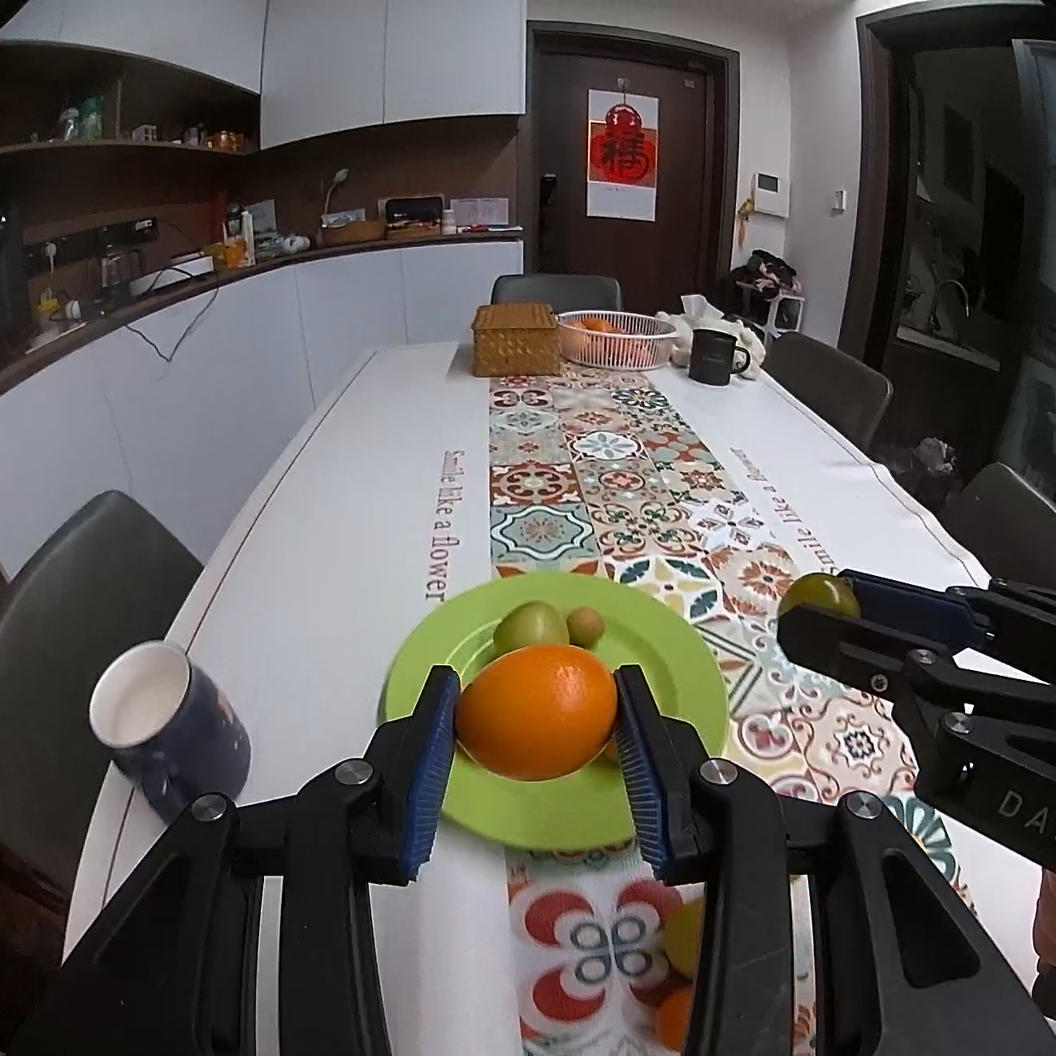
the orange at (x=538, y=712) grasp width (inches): 1.4
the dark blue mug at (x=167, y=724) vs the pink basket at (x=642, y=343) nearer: dark blue mug
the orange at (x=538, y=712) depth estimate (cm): 9.9
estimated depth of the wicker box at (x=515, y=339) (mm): 827
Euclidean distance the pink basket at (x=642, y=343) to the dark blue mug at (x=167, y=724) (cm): 91.0
